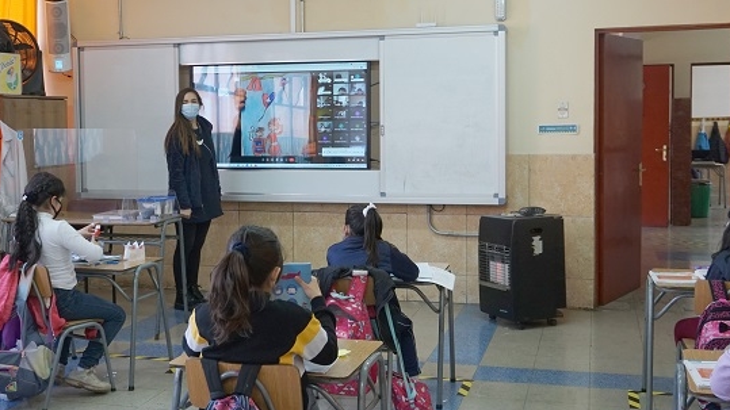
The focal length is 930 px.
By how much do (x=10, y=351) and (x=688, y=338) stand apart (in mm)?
3322

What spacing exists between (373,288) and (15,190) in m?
3.74

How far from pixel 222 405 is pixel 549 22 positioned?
16.3ft

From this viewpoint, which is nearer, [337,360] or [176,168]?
[337,360]

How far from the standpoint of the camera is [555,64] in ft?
22.7

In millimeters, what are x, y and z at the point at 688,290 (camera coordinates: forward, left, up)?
(4297, -1458, -383)

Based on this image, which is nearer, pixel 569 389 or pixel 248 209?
pixel 569 389

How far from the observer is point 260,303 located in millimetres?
2783

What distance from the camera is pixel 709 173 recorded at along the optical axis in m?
13.6

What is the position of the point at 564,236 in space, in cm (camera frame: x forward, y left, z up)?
(679, -143, -22)

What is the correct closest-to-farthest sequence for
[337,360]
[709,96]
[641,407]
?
[337,360] < [641,407] < [709,96]

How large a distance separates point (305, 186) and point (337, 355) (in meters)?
4.40

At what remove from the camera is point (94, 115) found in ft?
25.0

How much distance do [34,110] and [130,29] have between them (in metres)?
1.08

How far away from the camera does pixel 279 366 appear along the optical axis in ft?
8.71

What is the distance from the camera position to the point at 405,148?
705 centimetres

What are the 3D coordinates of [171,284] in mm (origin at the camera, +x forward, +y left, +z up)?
(7585, 1600, -661)

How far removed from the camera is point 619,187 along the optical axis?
7.36 m

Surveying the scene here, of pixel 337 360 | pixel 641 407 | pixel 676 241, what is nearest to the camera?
pixel 337 360

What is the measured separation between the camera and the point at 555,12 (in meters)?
6.86

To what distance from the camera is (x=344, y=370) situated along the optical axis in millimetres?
2932

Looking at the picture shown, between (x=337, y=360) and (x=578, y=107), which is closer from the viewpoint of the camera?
(x=337, y=360)

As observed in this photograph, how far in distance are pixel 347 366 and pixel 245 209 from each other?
465 centimetres
